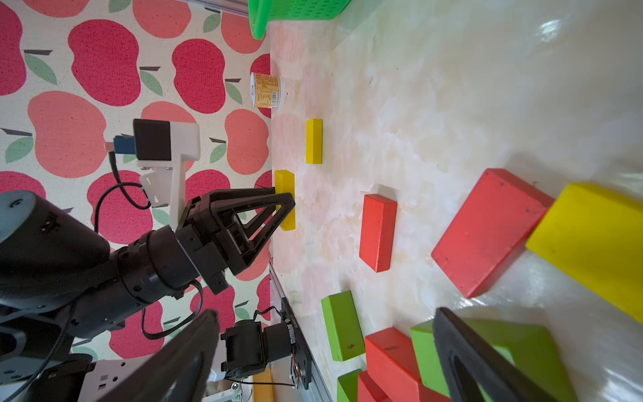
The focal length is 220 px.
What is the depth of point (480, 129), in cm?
12.7
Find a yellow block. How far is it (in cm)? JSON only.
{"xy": [588, 235], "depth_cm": 8.1}
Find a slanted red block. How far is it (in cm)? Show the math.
Position in the image: (481, 245)
Edges: (455, 285), (523, 181)
Size in pixels = √((523 − 455)² + (285 − 181)²) = 124 px
Physical size ≈ 6.2 cm
Distance = focal length × physical size / size in pixels = 220 × 6.2 / 124 = 11.0 cm
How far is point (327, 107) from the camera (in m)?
0.305
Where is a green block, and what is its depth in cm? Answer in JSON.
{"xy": [342, 328], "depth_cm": 24.6}
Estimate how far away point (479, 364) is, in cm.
7.2
